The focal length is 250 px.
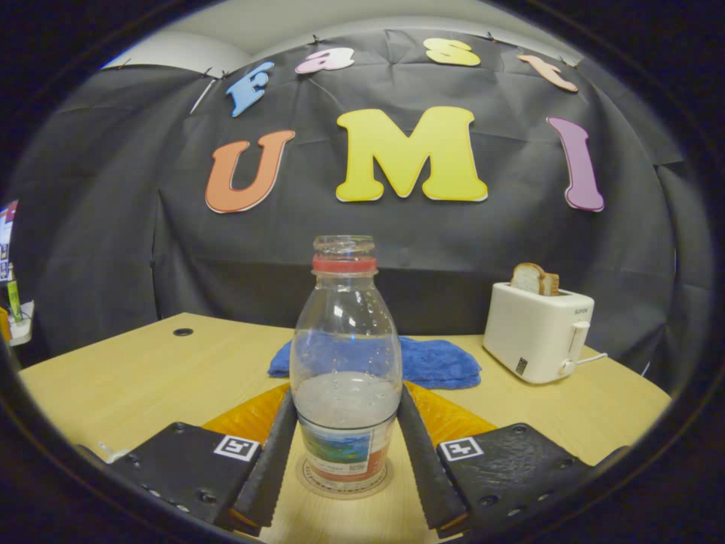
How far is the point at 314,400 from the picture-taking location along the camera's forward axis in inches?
3.78

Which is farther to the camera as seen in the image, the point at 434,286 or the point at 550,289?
the point at 434,286

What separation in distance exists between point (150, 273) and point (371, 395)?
3.727 feet

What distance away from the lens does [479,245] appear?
0.501 meters

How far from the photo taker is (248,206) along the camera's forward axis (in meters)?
0.674

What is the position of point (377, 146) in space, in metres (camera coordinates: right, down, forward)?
(0.044, -0.369, 0.551)

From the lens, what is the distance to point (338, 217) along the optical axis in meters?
0.590

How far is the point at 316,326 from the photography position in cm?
10.3

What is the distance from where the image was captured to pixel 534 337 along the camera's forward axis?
0.998 ft

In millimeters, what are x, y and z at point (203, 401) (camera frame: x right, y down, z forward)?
(-225, 209, 243)

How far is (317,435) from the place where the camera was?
96 mm

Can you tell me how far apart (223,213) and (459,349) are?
2.677 feet

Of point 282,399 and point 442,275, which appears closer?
point 282,399

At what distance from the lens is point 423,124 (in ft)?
1.677

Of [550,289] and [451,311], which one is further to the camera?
[451,311]

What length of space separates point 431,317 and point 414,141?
1.646ft

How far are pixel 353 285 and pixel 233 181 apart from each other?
819mm

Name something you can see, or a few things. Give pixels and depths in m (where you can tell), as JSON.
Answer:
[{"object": "round coaster", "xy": [307, 480]}, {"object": "white toaster", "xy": [538, 329], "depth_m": 0.298}, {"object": "clear water bottle", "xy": [346, 340]}]
